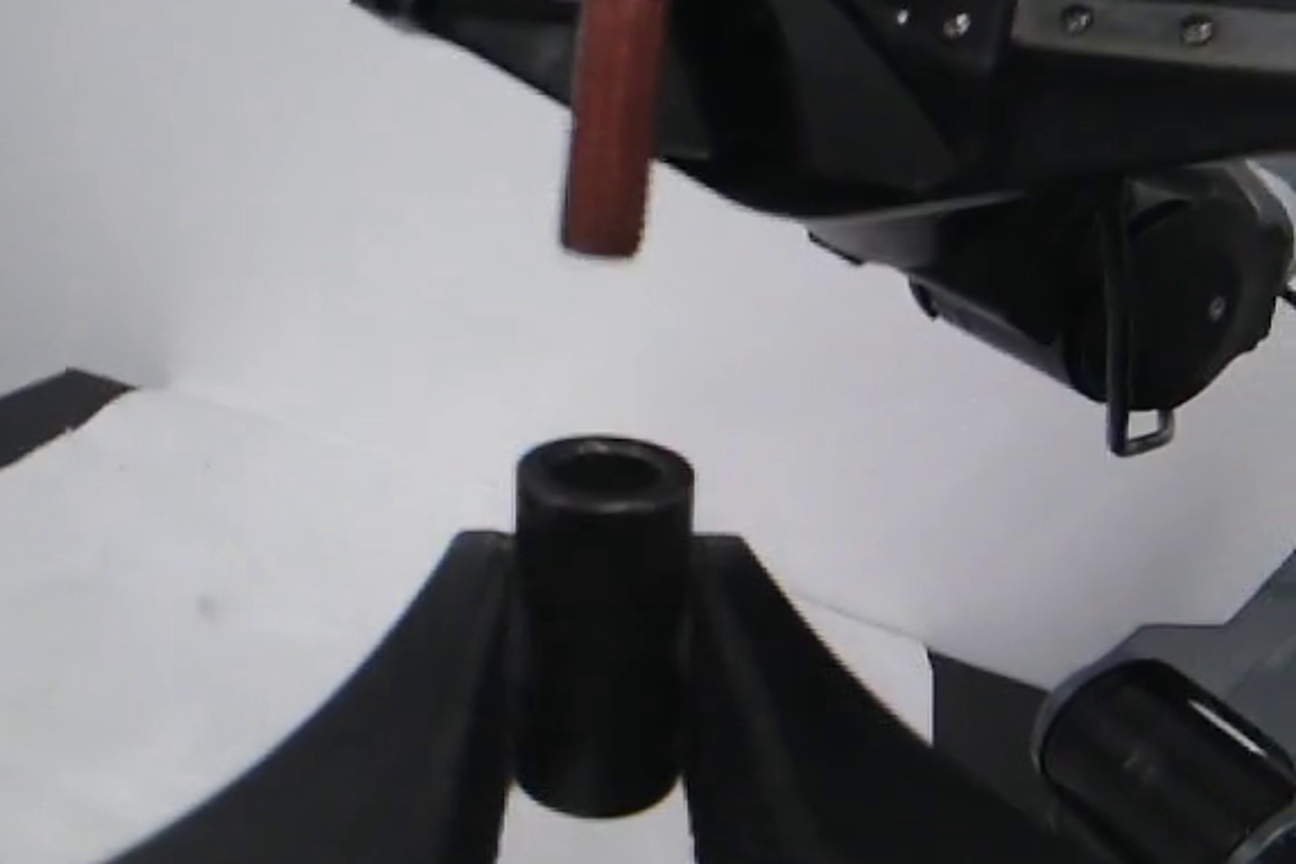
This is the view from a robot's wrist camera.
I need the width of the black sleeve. Best guess: 0.015 meters.
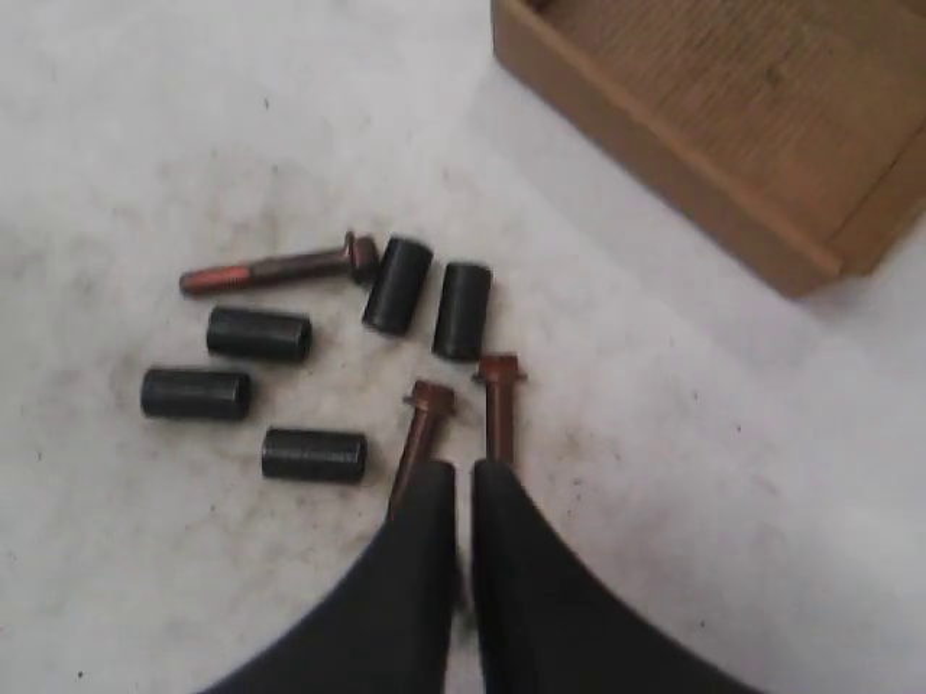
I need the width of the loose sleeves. Best guess: 0.018 meters.
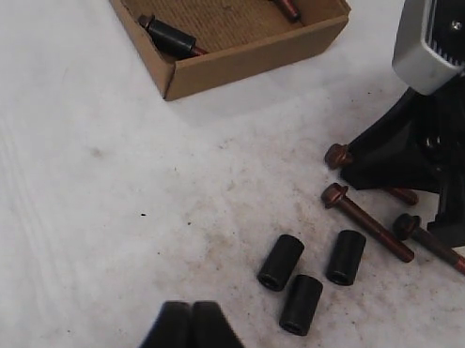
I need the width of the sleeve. Best guess: 0.018 meters.
